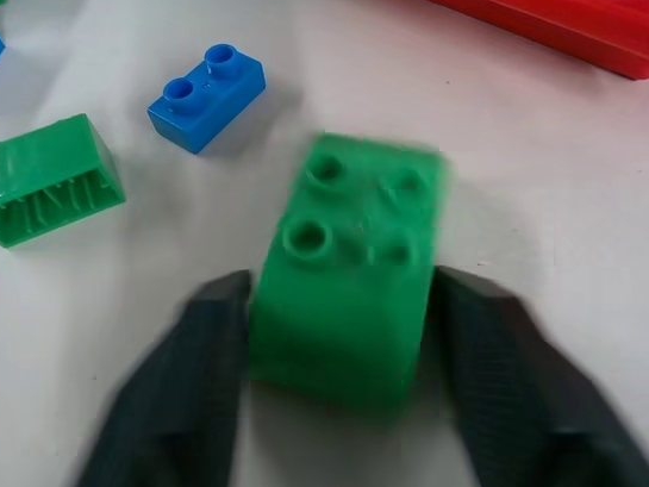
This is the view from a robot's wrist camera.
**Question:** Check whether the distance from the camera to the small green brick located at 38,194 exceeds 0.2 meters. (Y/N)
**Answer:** N

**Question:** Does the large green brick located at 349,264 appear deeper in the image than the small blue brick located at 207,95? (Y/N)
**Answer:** N

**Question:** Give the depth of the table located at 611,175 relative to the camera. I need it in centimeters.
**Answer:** 12.3 centimeters

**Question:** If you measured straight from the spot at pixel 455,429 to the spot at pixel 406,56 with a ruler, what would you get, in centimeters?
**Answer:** 11.5 centimeters

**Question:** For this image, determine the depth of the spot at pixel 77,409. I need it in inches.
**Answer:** 4.0 inches

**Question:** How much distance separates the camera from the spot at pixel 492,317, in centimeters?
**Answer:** 8.0 centimeters

